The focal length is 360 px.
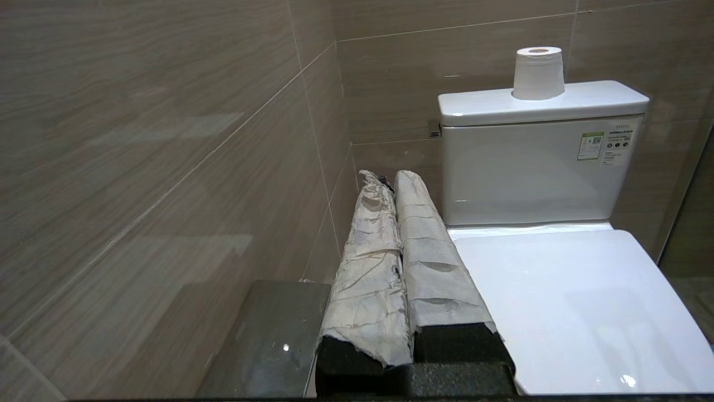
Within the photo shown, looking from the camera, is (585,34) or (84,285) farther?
(585,34)

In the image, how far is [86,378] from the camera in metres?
0.24

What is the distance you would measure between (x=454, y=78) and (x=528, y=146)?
31.6 centimetres

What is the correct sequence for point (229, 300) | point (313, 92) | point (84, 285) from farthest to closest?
point (313, 92), point (229, 300), point (84, 285)

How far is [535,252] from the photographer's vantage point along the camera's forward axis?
813 millimetres

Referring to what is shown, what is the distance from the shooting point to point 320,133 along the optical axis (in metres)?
0.82

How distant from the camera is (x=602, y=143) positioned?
796 millimetres

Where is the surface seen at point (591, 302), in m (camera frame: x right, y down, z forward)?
(0.440, 0.180, 0.682)

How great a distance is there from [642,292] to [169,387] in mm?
800

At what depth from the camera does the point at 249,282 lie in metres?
0.46

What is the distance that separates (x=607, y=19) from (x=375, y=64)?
1.908 ft

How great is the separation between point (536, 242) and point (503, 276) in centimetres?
14.7

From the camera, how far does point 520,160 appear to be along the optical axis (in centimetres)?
83.9

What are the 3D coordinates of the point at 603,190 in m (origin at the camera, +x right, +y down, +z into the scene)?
(0.585, -0.039, 0.862)

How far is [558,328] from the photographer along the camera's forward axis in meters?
0.65

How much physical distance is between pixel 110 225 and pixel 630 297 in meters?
0.83

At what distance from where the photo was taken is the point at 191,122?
354 millimetres

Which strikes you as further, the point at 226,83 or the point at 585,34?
the point at 585,34

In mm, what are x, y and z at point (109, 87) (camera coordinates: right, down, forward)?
(-180, -87, 261)

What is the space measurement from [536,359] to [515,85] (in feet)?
1.94

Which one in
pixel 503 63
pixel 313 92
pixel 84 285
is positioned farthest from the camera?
pixel 503 63

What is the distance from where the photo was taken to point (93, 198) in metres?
0.25
